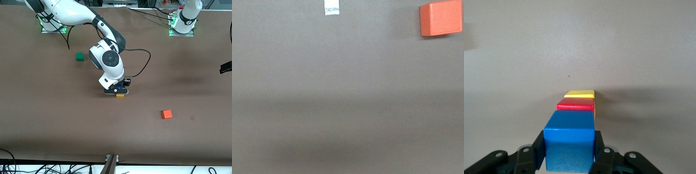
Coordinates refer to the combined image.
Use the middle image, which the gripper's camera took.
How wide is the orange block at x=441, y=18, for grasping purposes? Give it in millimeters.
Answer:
~63 mm
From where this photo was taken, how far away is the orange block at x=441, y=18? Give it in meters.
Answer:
~0.450 m
